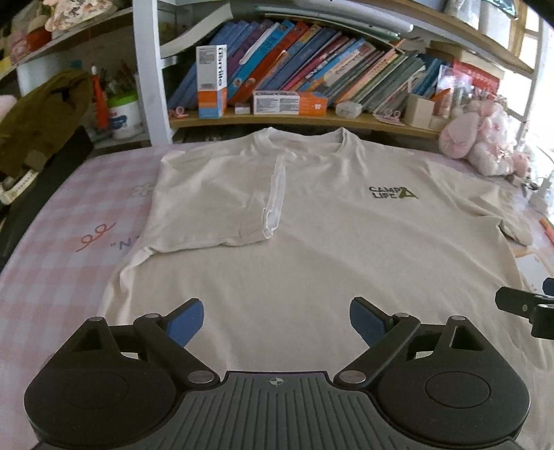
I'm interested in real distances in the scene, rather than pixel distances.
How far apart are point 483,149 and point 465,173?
0.081m

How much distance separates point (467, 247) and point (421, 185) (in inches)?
5.57

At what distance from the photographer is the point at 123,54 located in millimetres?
474

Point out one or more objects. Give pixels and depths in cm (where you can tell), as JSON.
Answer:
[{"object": "pink checked mat", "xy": [62, 222], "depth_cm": 28.4}, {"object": "olive garment", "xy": [42, 114]}, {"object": "cream T-shirt", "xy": [312, 249], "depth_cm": 26.1}]

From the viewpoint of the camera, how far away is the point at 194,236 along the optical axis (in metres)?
0.267

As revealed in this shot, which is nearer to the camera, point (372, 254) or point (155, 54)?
point (372, 254)

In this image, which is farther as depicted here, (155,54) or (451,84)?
(451,84)

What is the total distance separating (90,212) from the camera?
0.300 meters

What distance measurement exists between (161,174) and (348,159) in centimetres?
29.4

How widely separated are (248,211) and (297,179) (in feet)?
0.326

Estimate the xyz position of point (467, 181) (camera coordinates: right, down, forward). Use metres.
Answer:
(0.377, -0.115, 0.406)

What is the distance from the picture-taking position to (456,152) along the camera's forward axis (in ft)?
1.520

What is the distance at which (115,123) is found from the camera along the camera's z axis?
0.448 metres

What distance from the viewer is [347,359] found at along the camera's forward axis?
179mm

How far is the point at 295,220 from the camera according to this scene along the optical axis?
0.965 feet

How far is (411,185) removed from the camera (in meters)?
0.368

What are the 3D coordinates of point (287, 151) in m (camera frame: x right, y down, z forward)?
(0.015, -0.143, 0.406)

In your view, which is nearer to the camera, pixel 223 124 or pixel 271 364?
pixel 271 364
